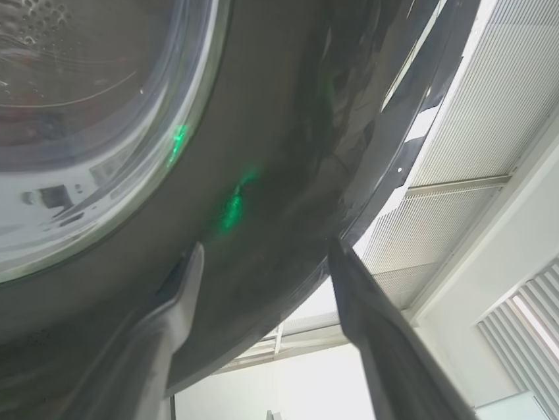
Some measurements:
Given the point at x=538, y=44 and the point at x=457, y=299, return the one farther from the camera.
point at x=457, y=299

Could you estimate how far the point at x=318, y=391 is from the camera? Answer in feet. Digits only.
7.2

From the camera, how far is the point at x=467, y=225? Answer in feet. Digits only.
6.8

